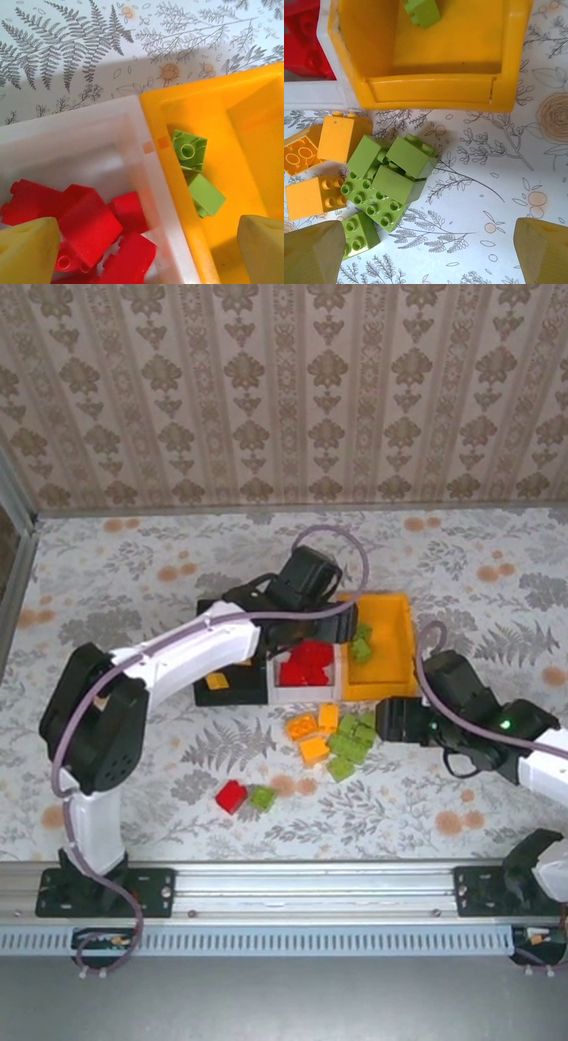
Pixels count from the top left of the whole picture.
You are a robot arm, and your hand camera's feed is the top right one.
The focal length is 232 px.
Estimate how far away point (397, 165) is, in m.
0.18
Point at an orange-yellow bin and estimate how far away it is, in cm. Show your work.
Position in the image: (442, 89)
Edge pixels: (338, 56), (521, 56)
Size in the image = 521 − 338 = 183 px
Physical size ≈ 11.9 cm
Depth = focal length × physical size / size in the image = 232 × 11.9 / 183 = 15.1 cm
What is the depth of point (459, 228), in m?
0.19
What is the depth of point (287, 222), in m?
0.24
